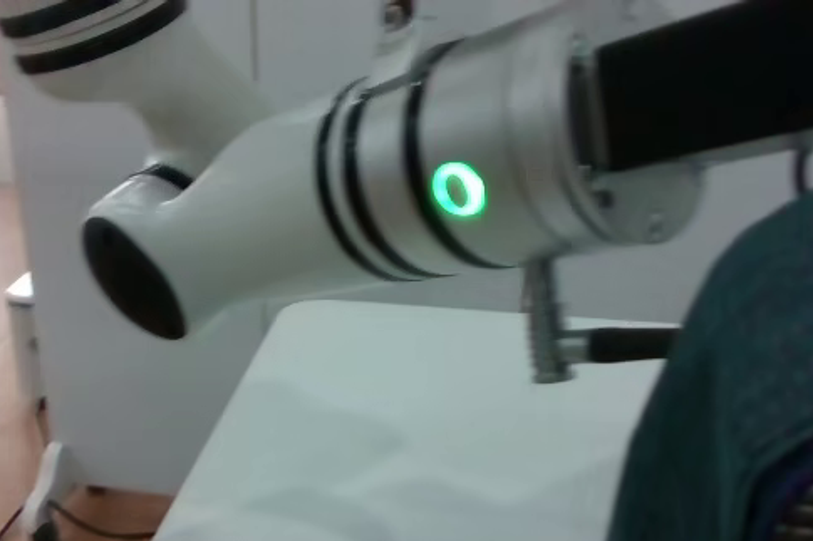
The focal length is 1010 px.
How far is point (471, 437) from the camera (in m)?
0.483
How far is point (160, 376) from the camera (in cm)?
152.4
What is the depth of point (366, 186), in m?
0.298
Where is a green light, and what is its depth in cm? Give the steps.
Pixel: (460, 191)
Endpoints: (459, 163), (459, 216)
Span in pixels = 216 - 163 = 53 px
True span ~ 1.5 cm
Distance from the camera = focal length * true span / span in pixels = 1010 * 1.5 / 53 = 28.6 cm
